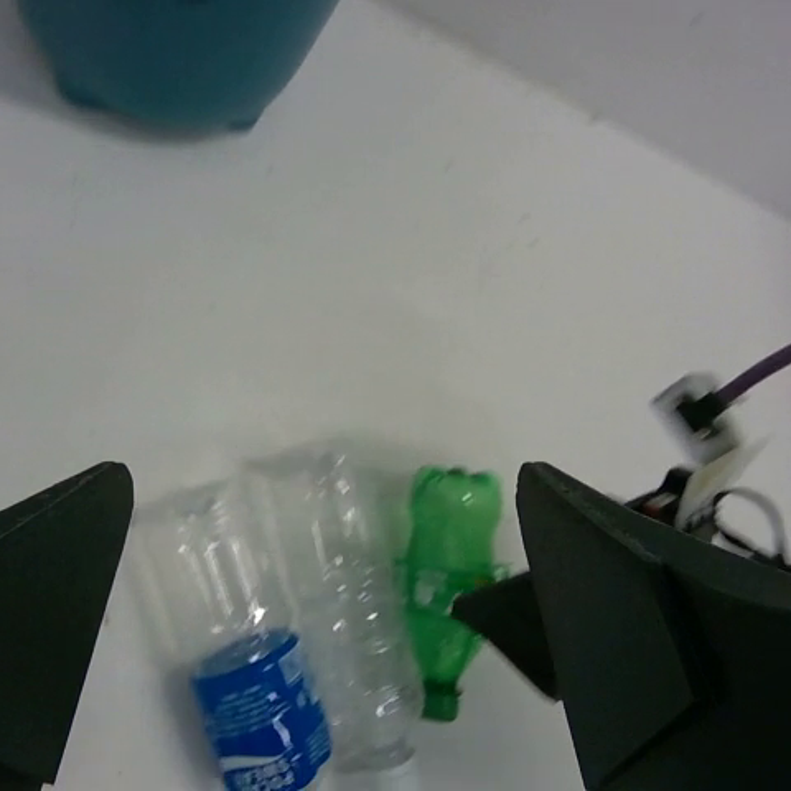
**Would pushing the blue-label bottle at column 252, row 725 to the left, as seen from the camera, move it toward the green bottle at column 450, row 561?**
No

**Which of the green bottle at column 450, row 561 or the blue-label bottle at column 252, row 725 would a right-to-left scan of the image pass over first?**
The green bottle

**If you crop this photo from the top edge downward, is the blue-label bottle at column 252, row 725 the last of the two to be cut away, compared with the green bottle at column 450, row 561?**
Yes

